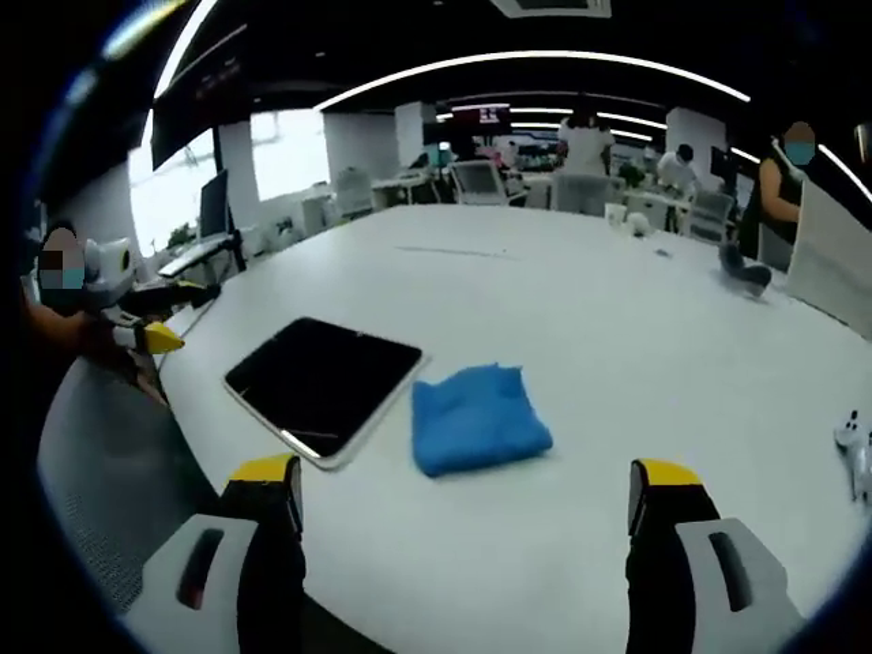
Input: Looking at this photo, what's the depth of the blue cleaning cloth (centimetres)?
Output: It's 20.4 centimetres away.
Input: What's the minimum gripper opening that fits around the blue cleaning cloth (centimetres)?
Output: I'd estimate 9.5 centimetres.
